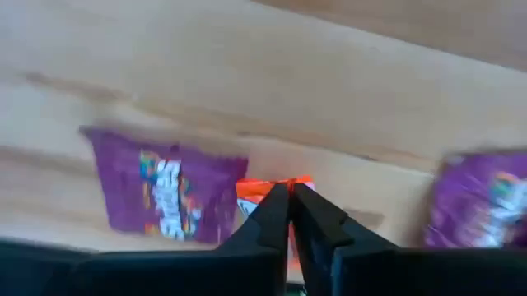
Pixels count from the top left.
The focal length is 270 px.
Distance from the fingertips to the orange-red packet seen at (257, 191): 0.9 inches.
